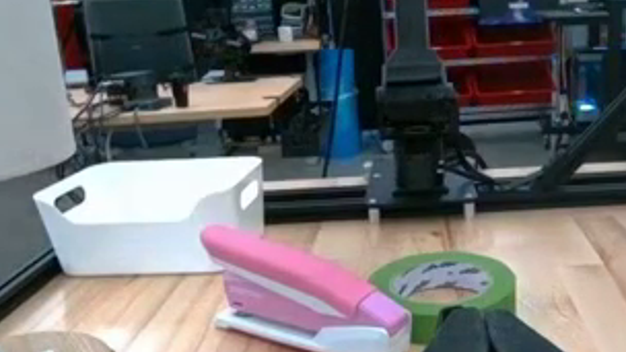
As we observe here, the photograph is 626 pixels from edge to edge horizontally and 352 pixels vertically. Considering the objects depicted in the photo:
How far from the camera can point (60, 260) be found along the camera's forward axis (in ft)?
2.212

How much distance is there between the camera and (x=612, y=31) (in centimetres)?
383.4

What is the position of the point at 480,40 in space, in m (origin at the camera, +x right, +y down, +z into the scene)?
(1.210, -0.978, 4.749)

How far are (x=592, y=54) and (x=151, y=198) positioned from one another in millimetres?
3980

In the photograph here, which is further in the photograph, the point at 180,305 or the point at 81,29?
the point at 81,29

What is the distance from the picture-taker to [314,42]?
15.461ft

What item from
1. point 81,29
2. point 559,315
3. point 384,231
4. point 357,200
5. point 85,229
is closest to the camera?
point 559,315

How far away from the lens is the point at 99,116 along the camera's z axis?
7.112 feet

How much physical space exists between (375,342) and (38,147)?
0.758ft

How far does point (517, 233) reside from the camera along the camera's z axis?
2.212 ft

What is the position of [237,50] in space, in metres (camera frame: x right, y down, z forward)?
(-0.330, -0.575, 3.237)

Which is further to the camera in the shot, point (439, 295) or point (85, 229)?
point (85, 229)

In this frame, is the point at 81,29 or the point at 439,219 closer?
the point at 439,219

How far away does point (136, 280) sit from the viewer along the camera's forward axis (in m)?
0.659

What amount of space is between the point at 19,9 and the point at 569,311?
41.2 cm

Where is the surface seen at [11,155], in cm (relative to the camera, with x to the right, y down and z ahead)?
(-14.6, -0.9, 35.9)

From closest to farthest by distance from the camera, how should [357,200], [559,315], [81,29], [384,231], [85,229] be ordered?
[559,315] → [85,229] → [384,231] → [357,200] → [81,29]

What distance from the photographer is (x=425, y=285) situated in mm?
518

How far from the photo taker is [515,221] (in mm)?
710

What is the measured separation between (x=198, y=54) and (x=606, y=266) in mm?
3366

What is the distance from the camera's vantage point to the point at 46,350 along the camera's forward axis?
1.538 feet

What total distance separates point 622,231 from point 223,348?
0.412 metres

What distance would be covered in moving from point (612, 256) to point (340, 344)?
296 millimetres
